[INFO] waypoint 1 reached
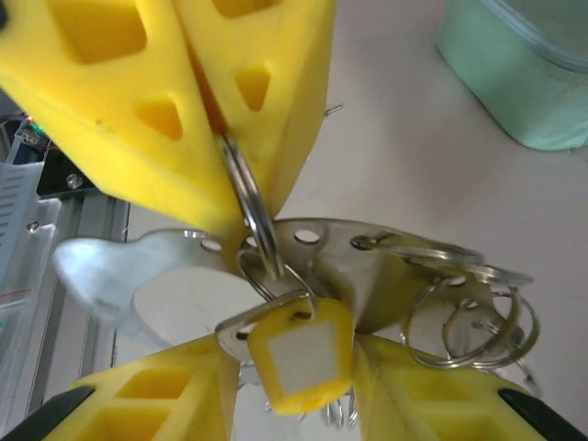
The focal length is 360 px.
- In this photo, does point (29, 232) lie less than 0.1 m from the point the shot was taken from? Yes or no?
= No
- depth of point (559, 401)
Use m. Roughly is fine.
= 0.22
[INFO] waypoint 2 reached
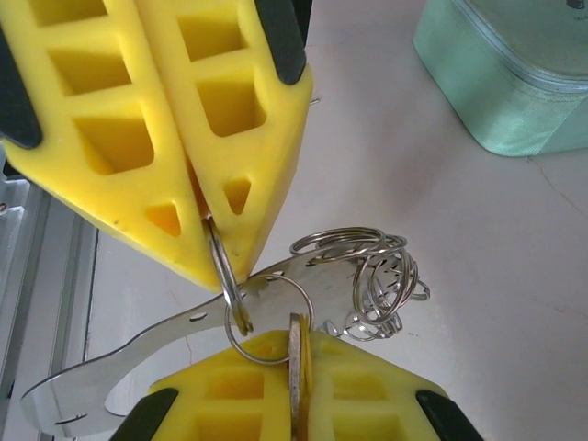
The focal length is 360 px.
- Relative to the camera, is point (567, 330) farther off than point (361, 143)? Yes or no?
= No
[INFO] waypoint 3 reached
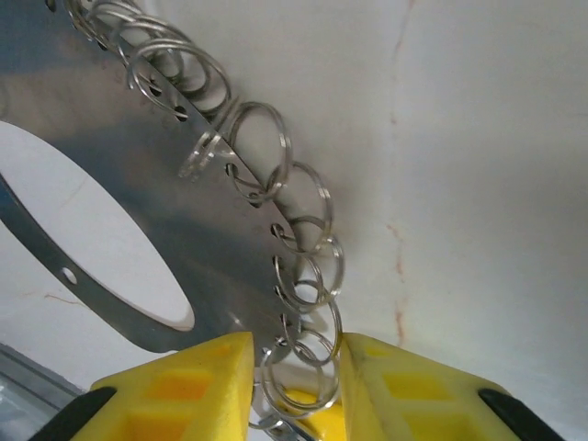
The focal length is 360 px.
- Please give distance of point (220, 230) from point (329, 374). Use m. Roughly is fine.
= 0.06
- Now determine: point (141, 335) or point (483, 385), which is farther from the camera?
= point (141, 335)
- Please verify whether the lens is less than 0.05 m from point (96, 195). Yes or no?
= No
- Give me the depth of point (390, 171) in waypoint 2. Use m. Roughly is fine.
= 0.34
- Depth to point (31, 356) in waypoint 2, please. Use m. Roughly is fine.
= 0.24
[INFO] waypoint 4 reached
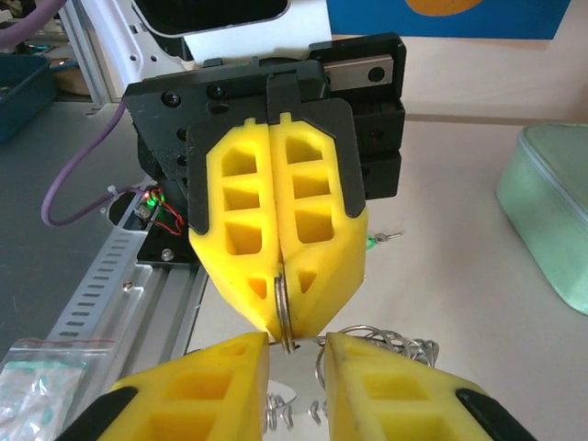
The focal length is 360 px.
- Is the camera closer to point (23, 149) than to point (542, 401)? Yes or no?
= No
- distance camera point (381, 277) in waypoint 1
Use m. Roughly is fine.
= 0.08
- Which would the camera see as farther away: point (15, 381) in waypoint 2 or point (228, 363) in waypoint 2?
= point (15, 381) in waypoint 2
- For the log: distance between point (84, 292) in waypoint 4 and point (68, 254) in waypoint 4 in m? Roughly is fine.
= 0.07
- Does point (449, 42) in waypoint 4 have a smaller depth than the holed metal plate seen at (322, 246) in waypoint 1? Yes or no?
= No
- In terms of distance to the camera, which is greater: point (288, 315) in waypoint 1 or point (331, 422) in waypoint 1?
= point (331, 422) in waypoint 1
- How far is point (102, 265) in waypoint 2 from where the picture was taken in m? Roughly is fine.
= 0.28
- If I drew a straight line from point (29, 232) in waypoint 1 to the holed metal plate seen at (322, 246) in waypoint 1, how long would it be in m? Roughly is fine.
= 0.32
